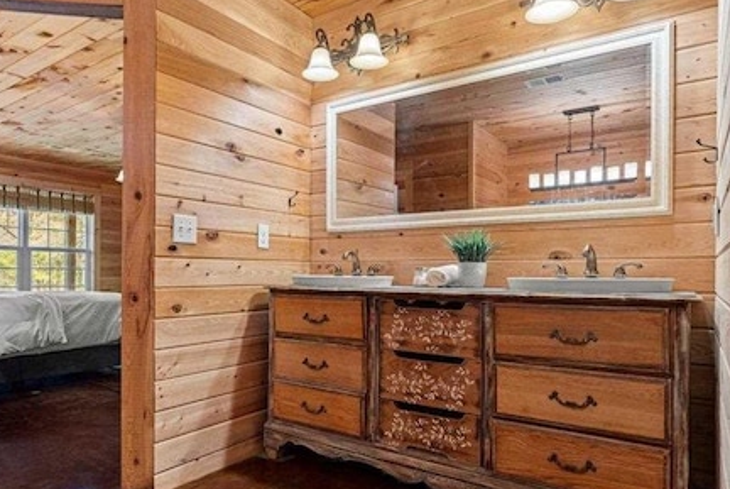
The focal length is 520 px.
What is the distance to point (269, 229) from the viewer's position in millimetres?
2648

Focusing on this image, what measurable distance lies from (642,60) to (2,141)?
5.82 metres

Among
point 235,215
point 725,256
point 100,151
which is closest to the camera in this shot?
point 725,256

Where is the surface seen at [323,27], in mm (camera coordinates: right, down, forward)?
(-236, -1195, 2927)

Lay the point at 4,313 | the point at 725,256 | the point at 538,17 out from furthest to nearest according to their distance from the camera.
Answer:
the point at 4,313 → the point at 538,17 → the point at 725,256

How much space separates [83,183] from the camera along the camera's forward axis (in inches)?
257

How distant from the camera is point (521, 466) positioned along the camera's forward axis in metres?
1.73

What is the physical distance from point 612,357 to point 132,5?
2.15 m

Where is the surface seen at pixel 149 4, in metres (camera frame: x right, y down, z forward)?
(-0.86, -0.95, 2.07)

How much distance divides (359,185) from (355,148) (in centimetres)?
21

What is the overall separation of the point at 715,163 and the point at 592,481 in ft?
3.71

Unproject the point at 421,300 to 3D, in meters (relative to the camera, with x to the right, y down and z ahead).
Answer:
(0.21, 0.21, 1.98)

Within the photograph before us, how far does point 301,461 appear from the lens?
95.5 inches

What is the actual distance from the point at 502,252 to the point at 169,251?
1418 mm

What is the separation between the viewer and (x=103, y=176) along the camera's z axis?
22.2 feet

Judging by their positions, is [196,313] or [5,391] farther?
[5,391]

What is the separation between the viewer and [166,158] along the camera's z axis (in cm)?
211

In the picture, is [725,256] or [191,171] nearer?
[725,256]

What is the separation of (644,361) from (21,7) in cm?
256

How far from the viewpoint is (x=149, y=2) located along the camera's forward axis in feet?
6.79

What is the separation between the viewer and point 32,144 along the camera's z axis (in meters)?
5.48

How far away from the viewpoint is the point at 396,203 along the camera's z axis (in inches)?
103

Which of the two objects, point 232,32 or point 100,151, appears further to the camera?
point 100,151
